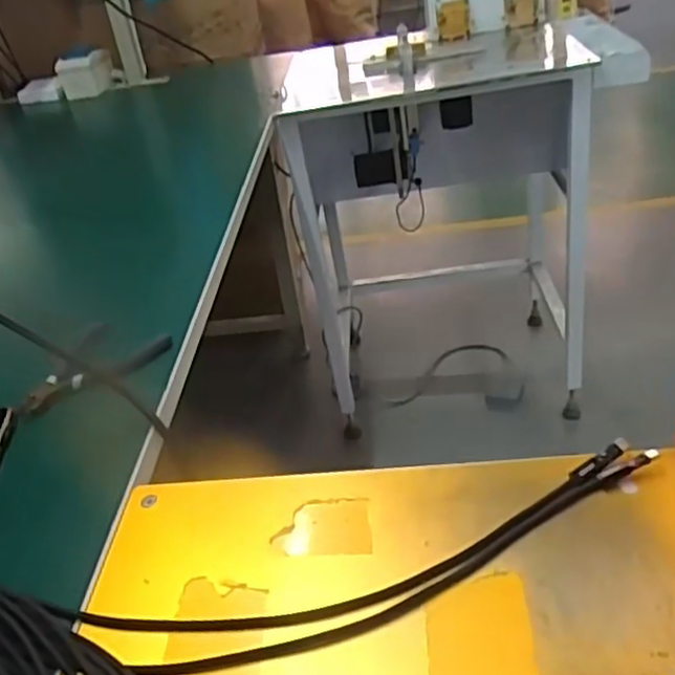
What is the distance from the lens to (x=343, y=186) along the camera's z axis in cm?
145.4

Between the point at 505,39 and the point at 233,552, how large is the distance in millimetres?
1211

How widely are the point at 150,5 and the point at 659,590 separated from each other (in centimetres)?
144.8

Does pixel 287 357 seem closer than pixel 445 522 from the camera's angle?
No

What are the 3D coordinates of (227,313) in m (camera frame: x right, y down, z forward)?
(-0.274, -0.059, 1.730)

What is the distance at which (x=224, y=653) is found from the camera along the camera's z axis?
13.58 inches

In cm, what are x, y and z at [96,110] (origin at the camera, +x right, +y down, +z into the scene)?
(-50.2, -47.3, 144.0)

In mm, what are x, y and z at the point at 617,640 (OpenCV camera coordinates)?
(131, 142, 323)

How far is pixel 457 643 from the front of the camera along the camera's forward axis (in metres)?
0.331

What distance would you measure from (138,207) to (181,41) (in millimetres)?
368

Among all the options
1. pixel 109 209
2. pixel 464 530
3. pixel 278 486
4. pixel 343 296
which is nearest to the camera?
pixel 464 530

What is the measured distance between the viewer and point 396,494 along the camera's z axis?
0.414 m

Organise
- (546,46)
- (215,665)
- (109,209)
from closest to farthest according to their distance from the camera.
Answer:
1. (215,665)
2. (546,46)
3. (109,209)

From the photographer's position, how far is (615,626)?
1.077 ft

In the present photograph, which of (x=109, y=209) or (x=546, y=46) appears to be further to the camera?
(x=109, y=209)

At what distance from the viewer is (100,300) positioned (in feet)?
5.132

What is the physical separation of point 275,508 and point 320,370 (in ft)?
4.640

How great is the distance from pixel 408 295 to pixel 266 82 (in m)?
0.639

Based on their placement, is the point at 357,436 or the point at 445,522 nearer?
the point at 445,522

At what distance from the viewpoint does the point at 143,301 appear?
5.231 feet

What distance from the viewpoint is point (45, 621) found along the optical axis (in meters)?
0.361

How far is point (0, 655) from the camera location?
1.116 ft

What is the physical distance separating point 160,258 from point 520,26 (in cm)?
90.1
